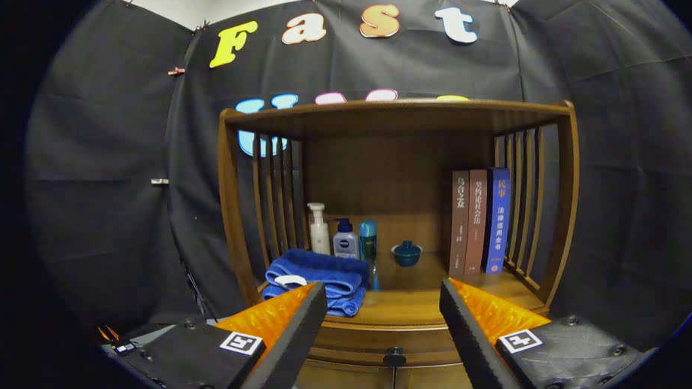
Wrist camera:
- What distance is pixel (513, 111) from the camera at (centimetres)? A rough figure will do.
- 27 centimetres
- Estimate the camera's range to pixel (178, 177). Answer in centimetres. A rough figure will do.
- 109 centimetres
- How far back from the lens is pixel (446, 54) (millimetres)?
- 915 millimetres
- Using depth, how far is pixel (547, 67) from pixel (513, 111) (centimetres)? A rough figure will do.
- 98 centimetres
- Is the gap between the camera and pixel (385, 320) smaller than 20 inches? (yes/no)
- Yes
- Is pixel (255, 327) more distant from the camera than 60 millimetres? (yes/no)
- Yes
